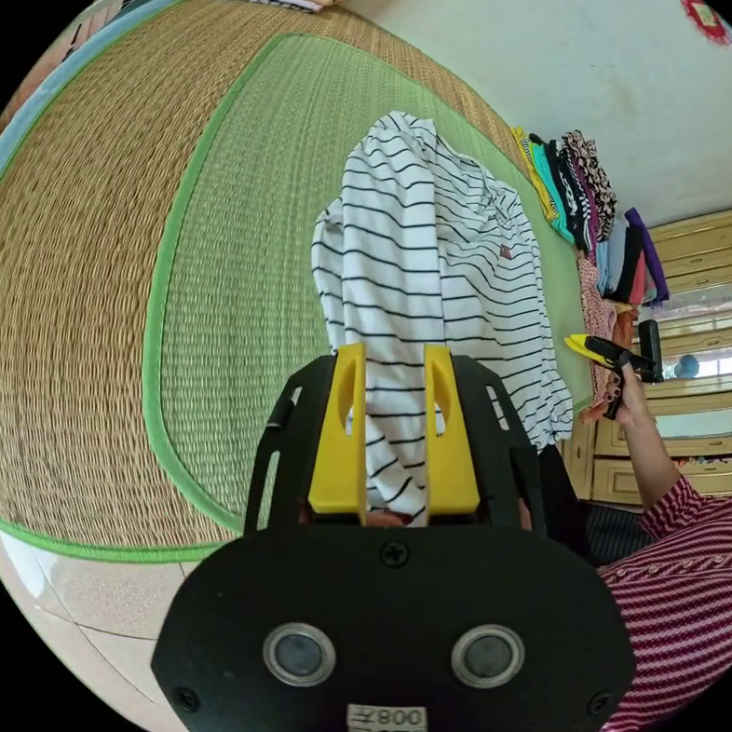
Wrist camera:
The Euclidean distance from the surface at (385,123) to the surface at (477,468) measures 16 in.
The Euclidean distance from the surface at (204,494) to the surface at (224,424) measures 2 in.
The Euclidean distance from the surface at (178,365) to the surface at (503,193) measures 24 in.
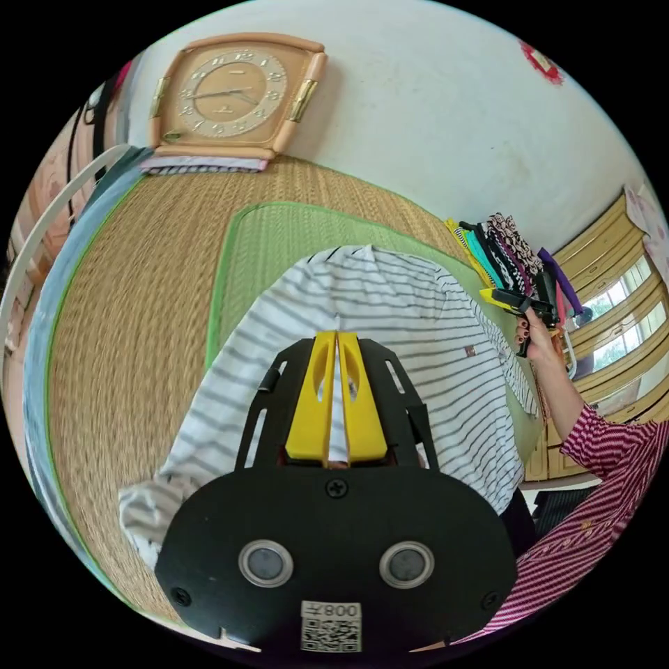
The Euclidean distance from the surface at (500,348) to the surface at (460,208) measures 24 in.
The Euclidean distance from the surface at (263,306) to the surface at (378,178) measures 24 in.
The Euclidean distance from the surface at (427,281) to the surface at (187,206) measures 20 in.
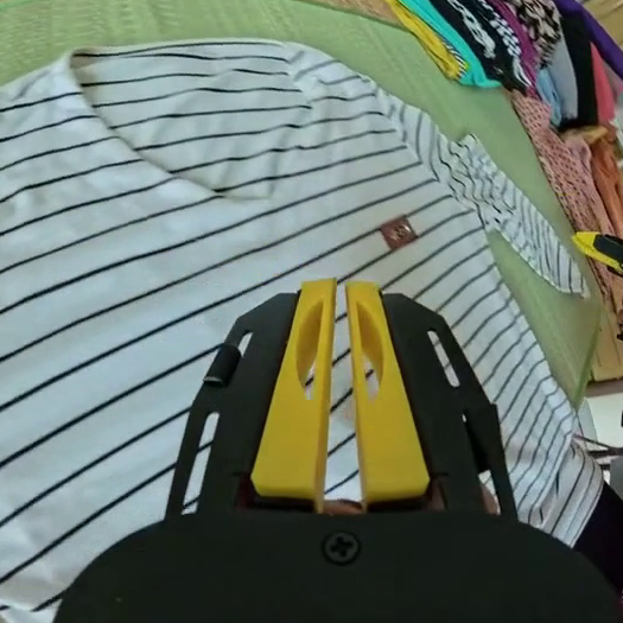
The Euclidean distance from the surface at (341,80) to the surface at (569,69) measures 40 in.
The Euclidean distance from the surface at (447,462) to the surface at (347,211) measures 9 in.
The Euclidean distance from the surface at (217,335) to the surface at (338,484) measures 5 in.
